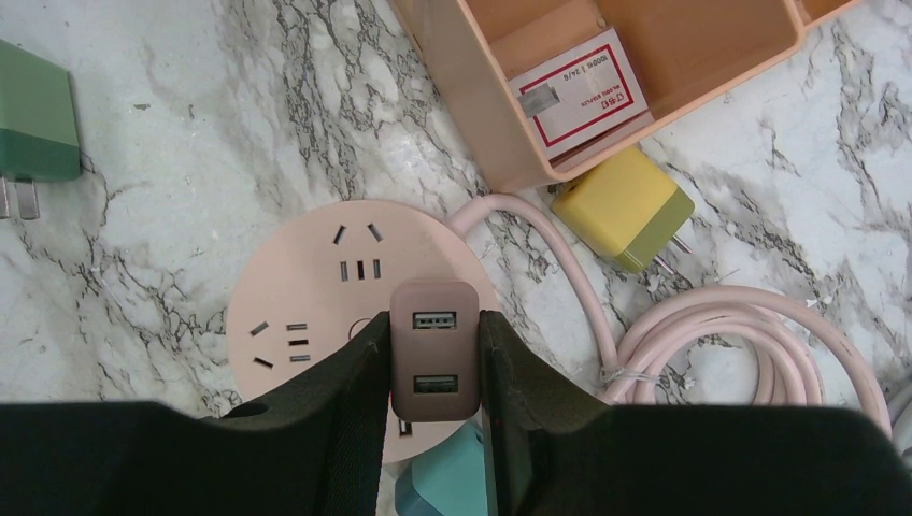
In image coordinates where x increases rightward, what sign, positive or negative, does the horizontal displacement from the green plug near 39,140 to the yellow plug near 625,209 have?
positive
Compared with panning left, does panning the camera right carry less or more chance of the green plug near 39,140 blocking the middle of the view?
less
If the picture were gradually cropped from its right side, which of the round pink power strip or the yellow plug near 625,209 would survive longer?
the round pink power strip
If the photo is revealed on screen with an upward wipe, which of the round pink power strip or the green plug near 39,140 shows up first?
the round pink power strip
